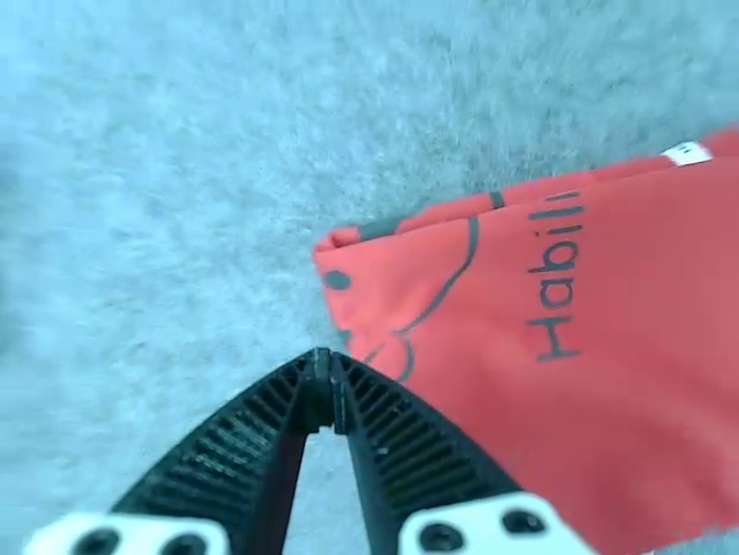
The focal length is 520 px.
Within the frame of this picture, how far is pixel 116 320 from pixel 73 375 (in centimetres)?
2.8

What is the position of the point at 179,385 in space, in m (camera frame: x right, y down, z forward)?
(-0.070, 0.045, 0.209)

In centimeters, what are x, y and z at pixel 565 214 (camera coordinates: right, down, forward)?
(7.6, -2.1, 19.0)

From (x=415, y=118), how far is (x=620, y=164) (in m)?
0.078

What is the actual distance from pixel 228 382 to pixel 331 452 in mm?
51

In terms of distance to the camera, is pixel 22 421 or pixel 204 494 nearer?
pixel 204 494

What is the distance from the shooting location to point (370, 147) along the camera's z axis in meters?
0.196

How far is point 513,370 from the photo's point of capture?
0.198 meters

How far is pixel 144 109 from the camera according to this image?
0.191 metres

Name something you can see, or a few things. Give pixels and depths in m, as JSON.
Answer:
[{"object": "red shirt", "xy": [577, 347], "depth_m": 0.199}]

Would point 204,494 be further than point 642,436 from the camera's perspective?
No

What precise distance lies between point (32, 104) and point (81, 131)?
19 millimetres

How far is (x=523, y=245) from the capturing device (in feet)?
0.633

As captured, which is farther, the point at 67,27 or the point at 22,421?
the point at 22,421

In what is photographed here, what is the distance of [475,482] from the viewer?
3.33 inches

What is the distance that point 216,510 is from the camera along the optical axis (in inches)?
3.15

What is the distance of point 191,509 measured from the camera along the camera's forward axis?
80 millimetres

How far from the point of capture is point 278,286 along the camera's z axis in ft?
0.668
